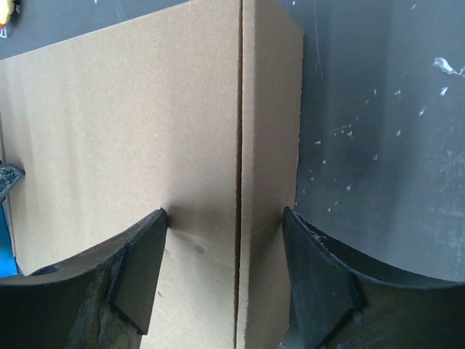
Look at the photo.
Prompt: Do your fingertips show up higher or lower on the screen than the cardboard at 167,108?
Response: lower

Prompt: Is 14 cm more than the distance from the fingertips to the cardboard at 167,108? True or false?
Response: true

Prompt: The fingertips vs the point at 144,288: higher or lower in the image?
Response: higher

